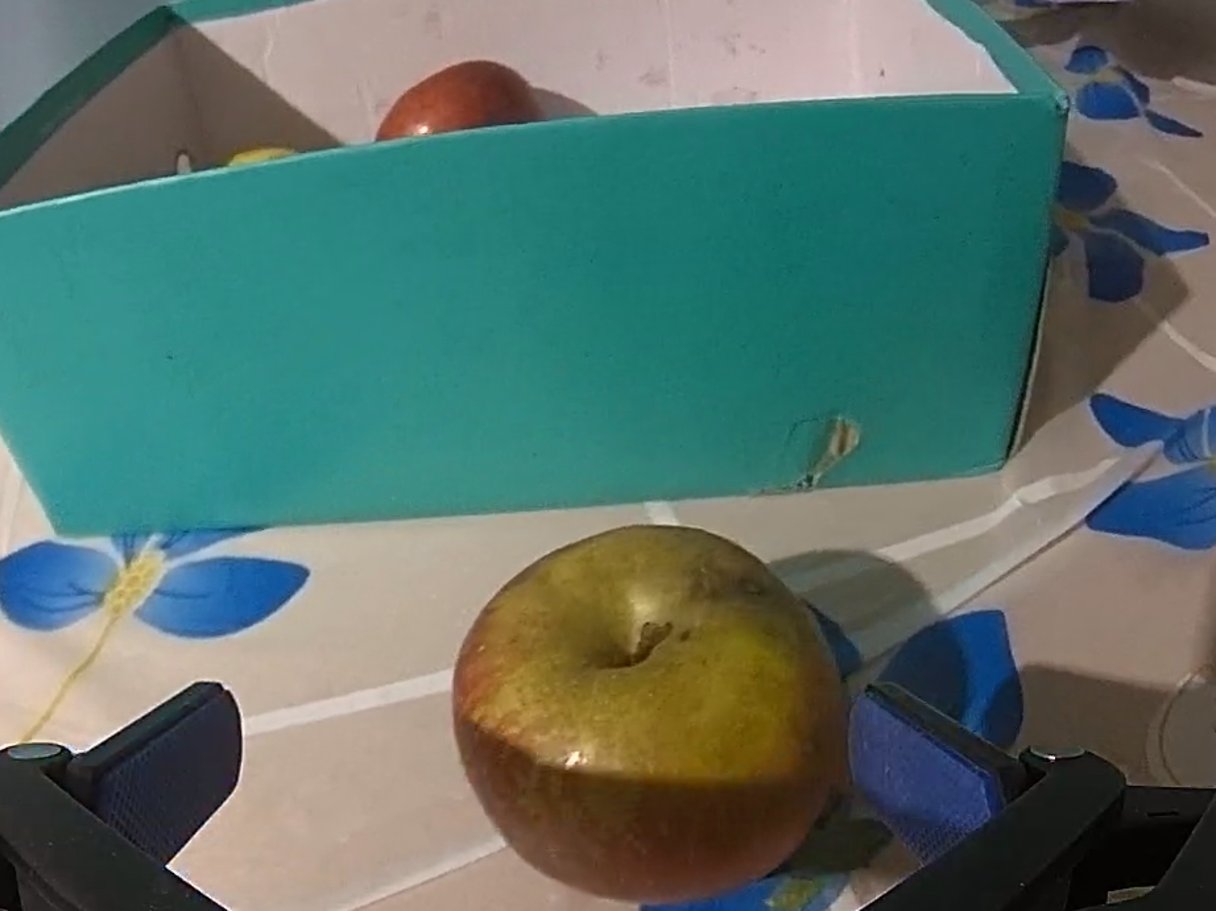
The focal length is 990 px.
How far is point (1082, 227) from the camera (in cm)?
33.4
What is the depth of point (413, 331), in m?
0.223
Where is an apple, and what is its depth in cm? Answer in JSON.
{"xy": [652, 709], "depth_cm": 14.5}
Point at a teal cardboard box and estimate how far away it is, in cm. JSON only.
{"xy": [499, 321], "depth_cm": 22.0}
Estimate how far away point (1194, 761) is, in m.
0.173
